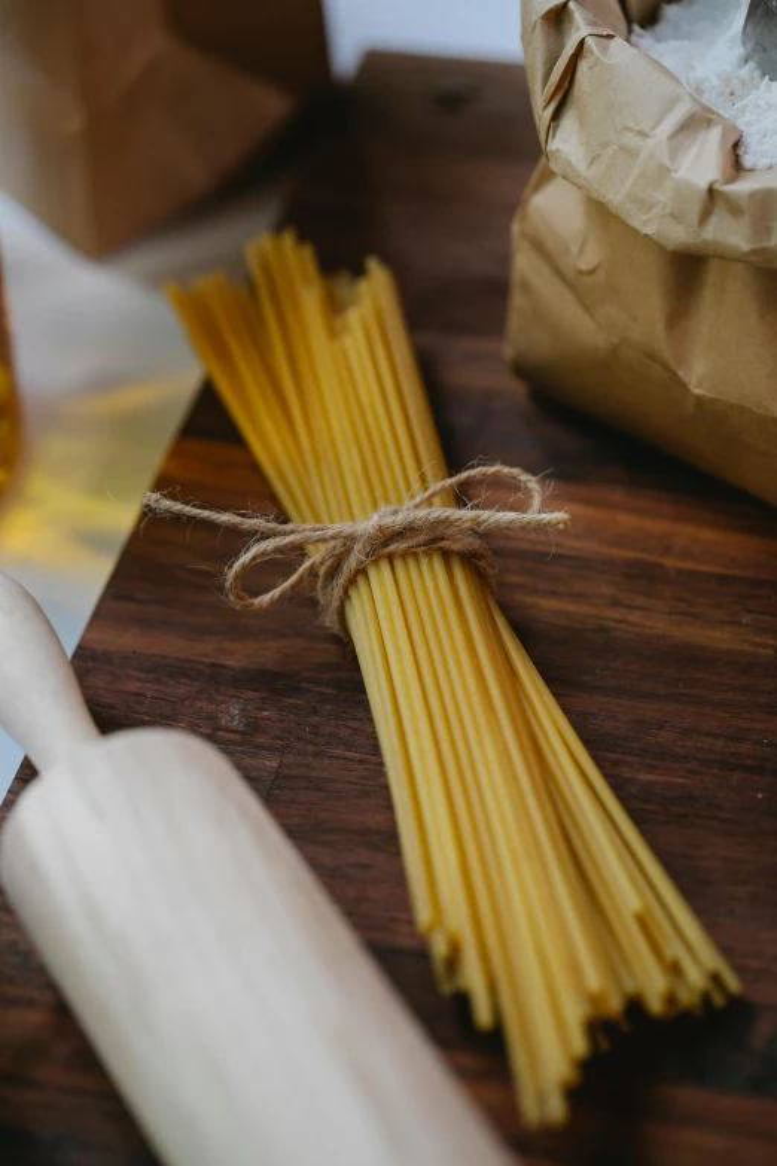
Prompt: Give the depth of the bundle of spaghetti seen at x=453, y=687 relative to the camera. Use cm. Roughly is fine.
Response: 46 cm

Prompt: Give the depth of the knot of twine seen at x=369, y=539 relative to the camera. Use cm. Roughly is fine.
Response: 48 cm

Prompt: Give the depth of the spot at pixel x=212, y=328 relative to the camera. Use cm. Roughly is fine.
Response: 58 cm

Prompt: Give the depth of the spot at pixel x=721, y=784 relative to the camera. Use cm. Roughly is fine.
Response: 47 cm

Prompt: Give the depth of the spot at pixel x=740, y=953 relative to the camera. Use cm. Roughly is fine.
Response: 44 cm

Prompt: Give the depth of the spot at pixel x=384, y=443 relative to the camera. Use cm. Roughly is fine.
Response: 52 cm

